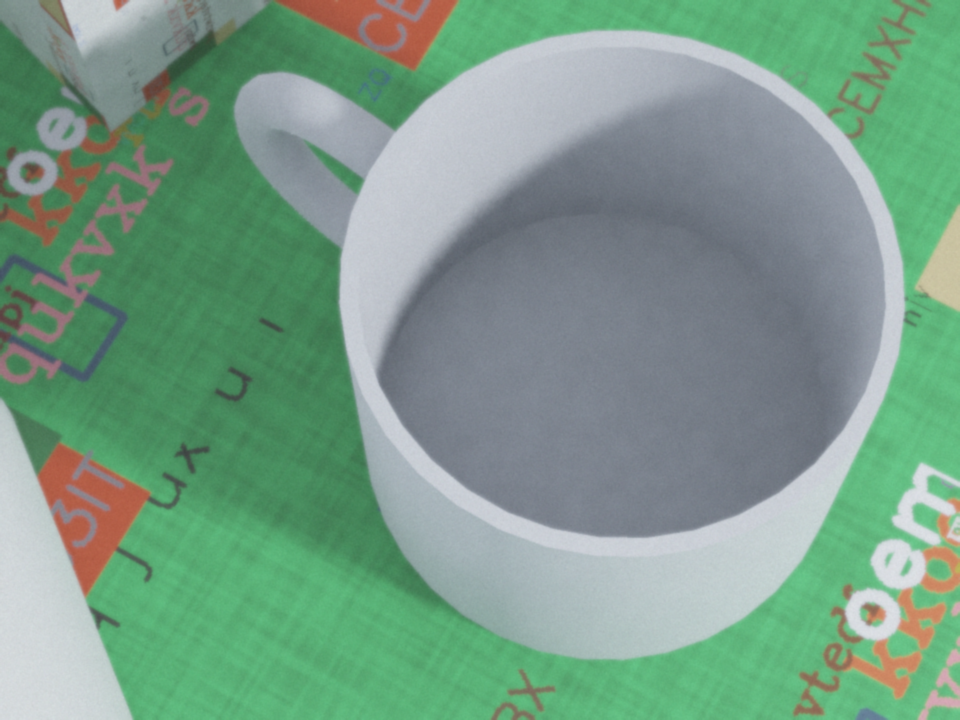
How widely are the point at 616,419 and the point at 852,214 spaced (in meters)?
0.074

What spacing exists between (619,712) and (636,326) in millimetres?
75

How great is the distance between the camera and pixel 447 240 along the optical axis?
1.444 ft

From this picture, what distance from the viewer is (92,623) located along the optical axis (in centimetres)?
43.0

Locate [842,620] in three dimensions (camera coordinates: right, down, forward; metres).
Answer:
(0.068, 0.049, 0.435)

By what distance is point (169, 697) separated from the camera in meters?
0.431

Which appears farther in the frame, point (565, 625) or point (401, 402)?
point (401, 402)

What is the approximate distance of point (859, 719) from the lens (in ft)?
1.406

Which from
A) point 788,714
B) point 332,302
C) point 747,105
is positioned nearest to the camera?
point 747,105

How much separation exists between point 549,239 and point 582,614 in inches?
3.48

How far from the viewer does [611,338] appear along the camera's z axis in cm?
44.9

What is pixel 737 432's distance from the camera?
44.3cm

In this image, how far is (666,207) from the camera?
0.450 m

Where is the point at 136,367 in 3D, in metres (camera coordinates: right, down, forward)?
(-0.067, 0.001, 0.453)

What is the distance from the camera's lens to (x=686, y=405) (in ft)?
1.459

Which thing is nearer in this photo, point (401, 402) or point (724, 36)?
point (401, 402)

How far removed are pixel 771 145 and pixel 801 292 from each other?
1.71 inches

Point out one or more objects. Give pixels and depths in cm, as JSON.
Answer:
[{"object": "mug", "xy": [600, 327], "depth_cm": 45.0}]
